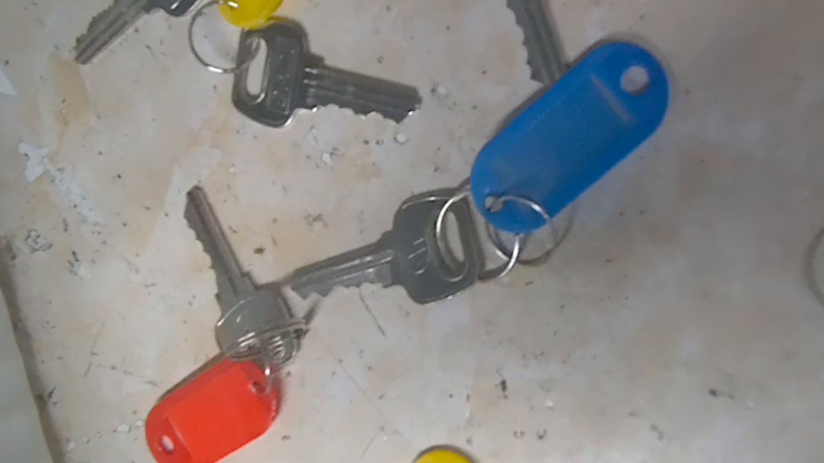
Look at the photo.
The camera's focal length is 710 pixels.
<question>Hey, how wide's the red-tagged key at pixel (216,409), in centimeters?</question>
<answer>It measures about 2.3cm.</answer>
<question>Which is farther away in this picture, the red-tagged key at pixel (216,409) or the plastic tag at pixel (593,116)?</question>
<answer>That's the red-tagged key.</answer>
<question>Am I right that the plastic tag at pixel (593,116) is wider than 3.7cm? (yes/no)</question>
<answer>no</answer>
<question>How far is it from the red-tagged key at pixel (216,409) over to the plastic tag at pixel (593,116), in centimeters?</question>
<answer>~12.3cm</answer>
